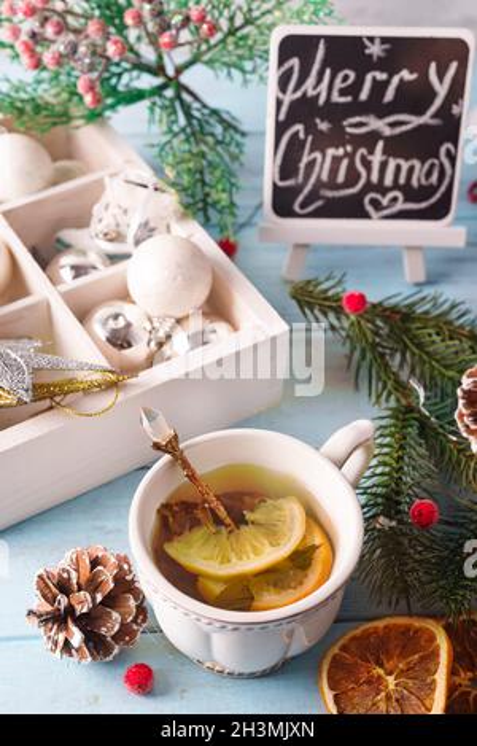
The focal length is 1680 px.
Query: Looking at this photo, what's the depth of the decorative tea spoon?
A) 25.8 inches B) 15.6 inches
Result: A
Query: Is the point at 120,326 nearer the camera than the white teacup, or is it the reverse?
A) the point at 120,326 B) the white teacup
Result: B
Query: Is the distance from the camera to the wooden easel smaller than the distance from the camera to the point at 387,2?
A) Yes B) No
Result: A
Query: How far is the point at 387,2 away from the lemon slice in tea at pixel 242,543?
A) 148.0 inches B) 16.8 inches C) 71.6 inches D) 34.7 inches
Result: B
Query: I want to know how far the dried orange slice at pixel 388,668 is from the camera.
A) 12.0 inches B) 25.6 inches
Result: B
Query: Say how much deeper the point at 155,210 sits than the lemon slice in tea at pixel 242,543.
A) 4.7 inches B) 7.5 inches C) 12.2 inches
Result: A
Query: How far back from the lens is the pine cone at pixel 89,605?
A) 18.3 inches B) 12.9 inches C) 26.1 inches
Result: C
Query: How far does the point at 48,215 lie from the point of view of this shot?
A) 31.2 inches B) 19.2 inches
Result: A
